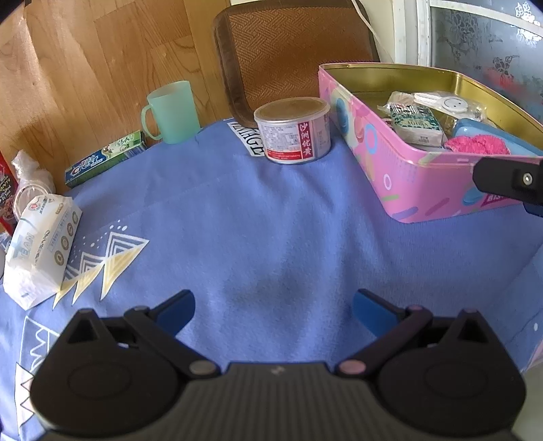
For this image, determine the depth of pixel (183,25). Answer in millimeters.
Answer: 331 mm.
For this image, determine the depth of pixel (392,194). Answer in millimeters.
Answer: 184 mm.
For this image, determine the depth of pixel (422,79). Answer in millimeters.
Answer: 347 mm.
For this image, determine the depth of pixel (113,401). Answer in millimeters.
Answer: 40 mm.
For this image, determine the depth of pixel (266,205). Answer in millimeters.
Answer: 226 mm.
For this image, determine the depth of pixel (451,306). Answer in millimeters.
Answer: 136 mm.
